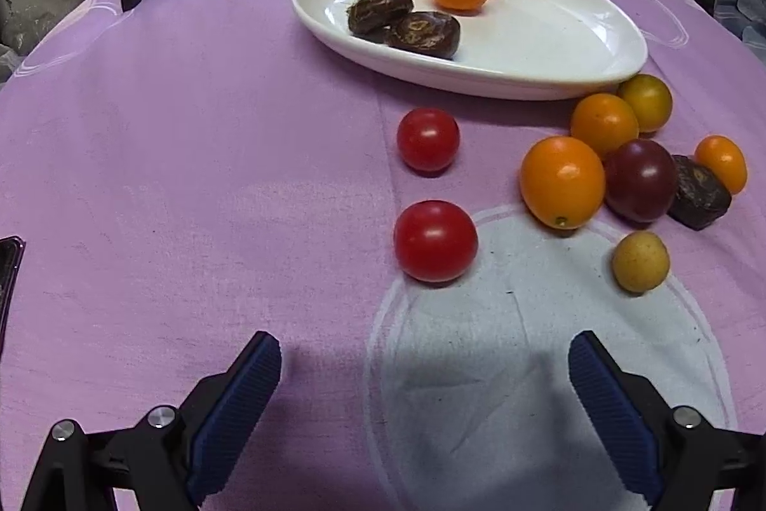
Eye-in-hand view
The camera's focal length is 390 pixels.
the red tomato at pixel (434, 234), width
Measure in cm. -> 3.0 cm
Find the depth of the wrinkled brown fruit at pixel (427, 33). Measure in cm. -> 19.6 cm
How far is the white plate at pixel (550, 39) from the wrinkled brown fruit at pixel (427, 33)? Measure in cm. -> 11.7 cm
